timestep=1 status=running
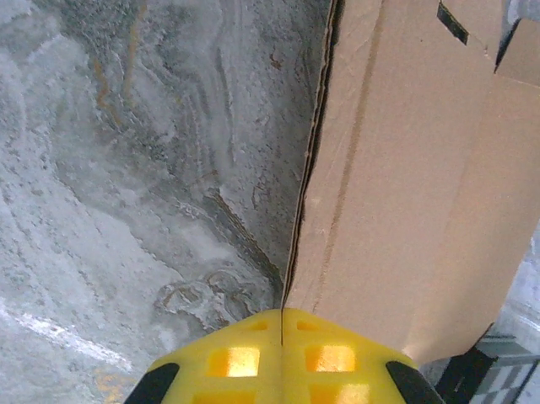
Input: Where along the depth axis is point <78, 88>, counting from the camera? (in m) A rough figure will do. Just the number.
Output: 0.13
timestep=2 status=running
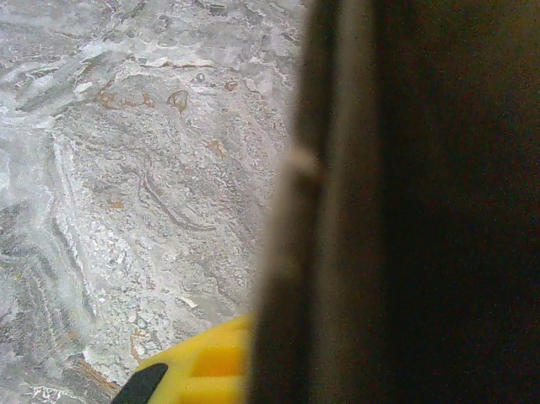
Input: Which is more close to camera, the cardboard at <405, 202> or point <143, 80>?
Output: cardboard at <405, 202>
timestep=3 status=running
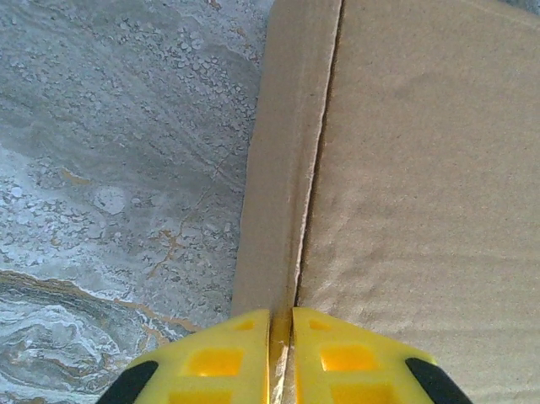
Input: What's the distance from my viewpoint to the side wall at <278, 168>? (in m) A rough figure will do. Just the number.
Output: 0.12
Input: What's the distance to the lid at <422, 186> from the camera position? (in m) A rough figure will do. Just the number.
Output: 0.15
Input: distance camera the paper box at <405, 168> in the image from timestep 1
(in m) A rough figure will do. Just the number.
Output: 0.24
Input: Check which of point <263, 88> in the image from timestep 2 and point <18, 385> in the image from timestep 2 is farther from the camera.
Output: point <263, 88> in the image from timestep 2
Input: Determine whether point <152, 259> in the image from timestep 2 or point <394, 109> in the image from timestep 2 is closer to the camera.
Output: point <152, 259> in the image from timestep 2
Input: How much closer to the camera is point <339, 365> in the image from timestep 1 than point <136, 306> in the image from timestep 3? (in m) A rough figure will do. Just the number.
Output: 0.06
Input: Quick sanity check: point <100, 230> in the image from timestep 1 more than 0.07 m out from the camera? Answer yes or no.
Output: Yes
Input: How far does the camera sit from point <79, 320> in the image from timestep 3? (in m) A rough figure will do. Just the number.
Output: 0.12
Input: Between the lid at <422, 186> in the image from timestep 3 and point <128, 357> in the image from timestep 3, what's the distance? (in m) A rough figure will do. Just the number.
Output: 0.15
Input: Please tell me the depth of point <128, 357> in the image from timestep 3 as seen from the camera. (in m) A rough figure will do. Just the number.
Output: 0.13
